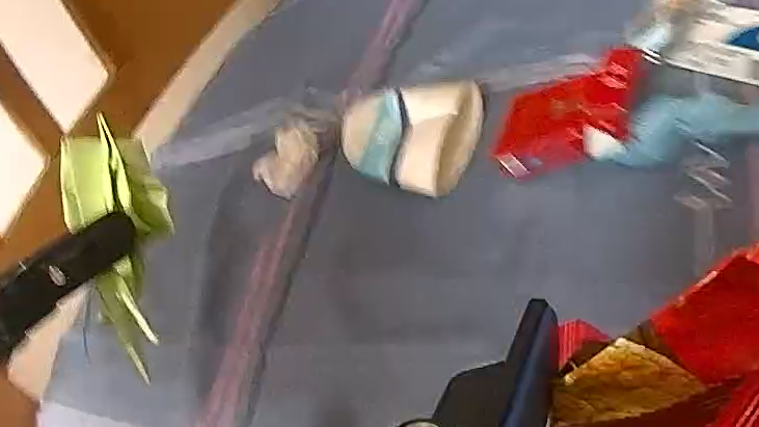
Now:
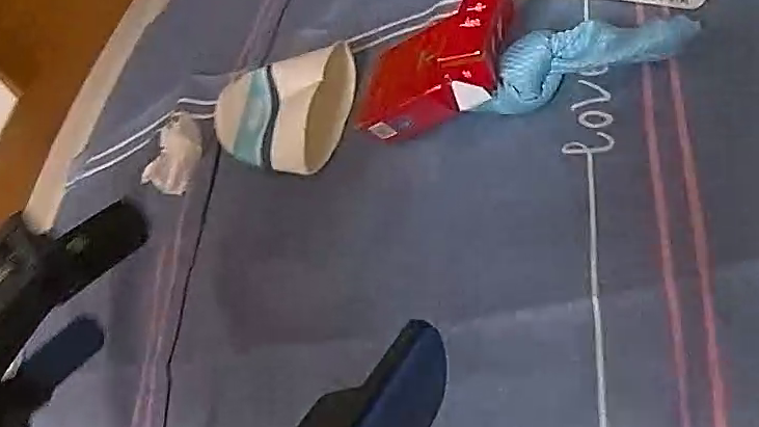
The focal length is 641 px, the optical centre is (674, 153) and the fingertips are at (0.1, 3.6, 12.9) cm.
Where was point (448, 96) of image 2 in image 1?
[583, 143]
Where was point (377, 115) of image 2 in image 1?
[509, 151]
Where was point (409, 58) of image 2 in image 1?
[544, 106]
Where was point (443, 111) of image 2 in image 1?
[575, 156]
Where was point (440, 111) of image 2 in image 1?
[572, 155]
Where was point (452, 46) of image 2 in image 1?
[591, 101]
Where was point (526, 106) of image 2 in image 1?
[652, 160]
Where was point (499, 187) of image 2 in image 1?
[617, 226]
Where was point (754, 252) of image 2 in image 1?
out of view
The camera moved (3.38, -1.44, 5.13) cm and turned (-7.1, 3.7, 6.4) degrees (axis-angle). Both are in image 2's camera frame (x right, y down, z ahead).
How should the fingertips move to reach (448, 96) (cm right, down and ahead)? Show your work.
In image 1: (583, 143)
Lens distortion: too large to triangulate
Depth ≈ 30.0 cm
Right of the camera ≈ -11.1 cm
Down from the camera ≈ -2.8 cm
From the fingertips = (right, down, depth) − fingertips = (-11.1, -2.8, 30.0) − (0.1, 3.6, 12.9) = (-11.2, -6.4, 17.1) cm
Would the fingertips close on that exact spot? no
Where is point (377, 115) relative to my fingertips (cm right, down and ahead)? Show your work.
In image 1: (509, 151)
Lens distortion: too large to triangulate
Depth ≈ 31.4 cm
Right of the camera ≈ -15.8 cm
Down from the camera ≈ -2.0 cm
From the fingertips = (right, down, depth) − fingertips = (-15.8, -2.0, 31.4) − (0.1, 3.6, 12.9) = (-15.9, -5.6, 18.5) cm
Would the fingertips close on that exact spot? no
